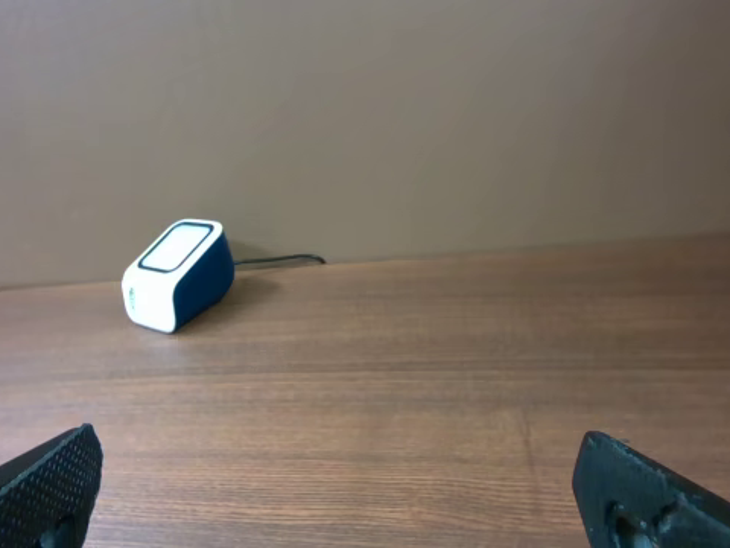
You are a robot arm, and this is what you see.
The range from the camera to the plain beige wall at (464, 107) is 541mm.
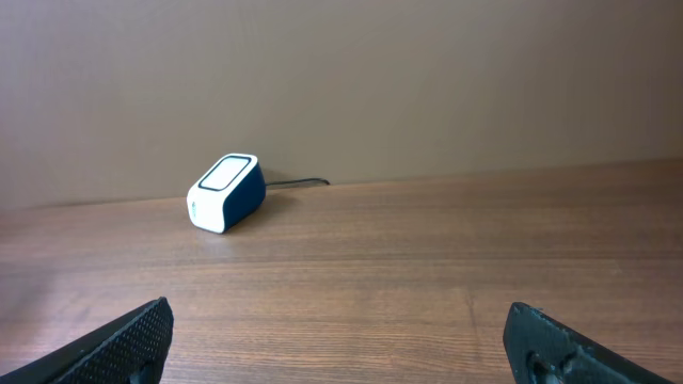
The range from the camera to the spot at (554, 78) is 512mm.
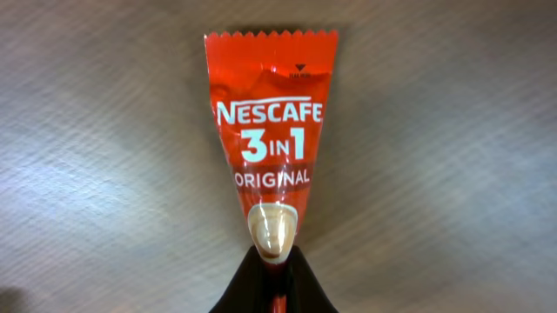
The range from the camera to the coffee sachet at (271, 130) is 75mm.
